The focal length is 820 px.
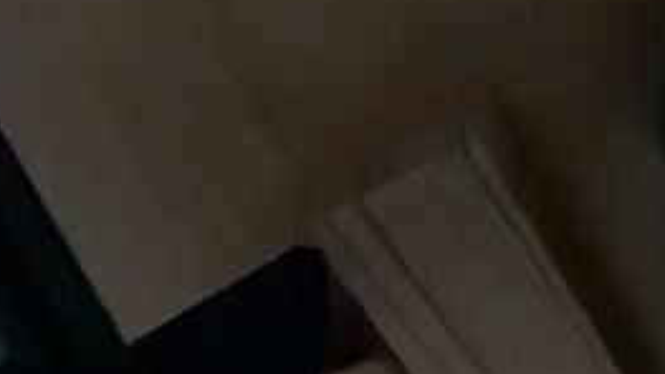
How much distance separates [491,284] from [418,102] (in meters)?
0.025

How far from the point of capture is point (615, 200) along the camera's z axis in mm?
93

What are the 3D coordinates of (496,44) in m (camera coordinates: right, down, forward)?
(0.019, -0.016, 0.092)

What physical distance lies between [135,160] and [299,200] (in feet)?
0.073

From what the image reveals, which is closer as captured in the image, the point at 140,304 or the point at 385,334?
the point at 385,334

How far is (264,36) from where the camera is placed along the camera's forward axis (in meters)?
0.098

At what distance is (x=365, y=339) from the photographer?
0.100 meters

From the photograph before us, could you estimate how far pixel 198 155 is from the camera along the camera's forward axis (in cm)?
10.8

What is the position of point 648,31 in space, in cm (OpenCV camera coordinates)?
(3.5, -1.7, 8.7)

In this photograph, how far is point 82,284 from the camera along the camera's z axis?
0.402 ft

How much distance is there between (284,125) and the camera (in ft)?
0.338

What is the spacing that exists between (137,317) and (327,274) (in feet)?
0.113

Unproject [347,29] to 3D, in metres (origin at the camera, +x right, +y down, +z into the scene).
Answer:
(0.002, -0.018, 0.095)

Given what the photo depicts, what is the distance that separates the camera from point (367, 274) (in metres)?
0.088

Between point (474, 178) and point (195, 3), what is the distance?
0.041 m

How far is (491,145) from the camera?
82mm

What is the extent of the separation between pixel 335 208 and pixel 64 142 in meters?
0.044

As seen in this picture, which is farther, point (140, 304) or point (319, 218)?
point (140, 304)

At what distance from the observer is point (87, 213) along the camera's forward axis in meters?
0.117
